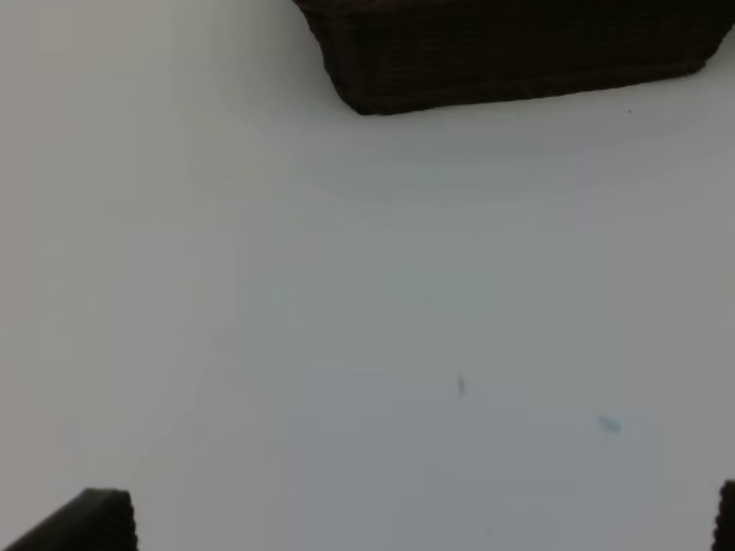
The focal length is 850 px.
the dark basket seen at column 520, row 41 left/right of gripper ... right
forward TCP travel left to the dark basket seen at column 520, row 41 (centimeters) ... 34.7
